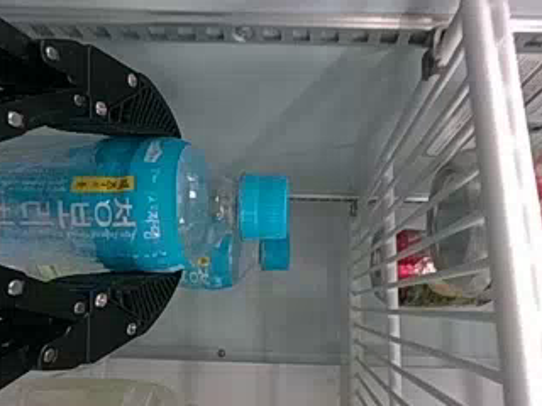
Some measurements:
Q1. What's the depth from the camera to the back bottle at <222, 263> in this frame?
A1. The camera is 27.9cm from the back bottle at <222, 263>.

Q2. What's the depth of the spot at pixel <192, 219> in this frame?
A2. The camera is 15.9cm from the spot at pixel <192, 219>.

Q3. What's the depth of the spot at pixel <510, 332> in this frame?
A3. The camera is 9.2cm from the spot at pixel <510, 332>.

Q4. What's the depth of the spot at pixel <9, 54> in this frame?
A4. The camera is 10.4cm from the spot at pixel <9, 54>.

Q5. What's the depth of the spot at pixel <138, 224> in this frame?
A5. The camera is 14.7cm from the spot at pixel <138, 224>.

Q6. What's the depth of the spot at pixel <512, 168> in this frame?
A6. The camera is 10.2cm from the spot at pixel <512, 168>.

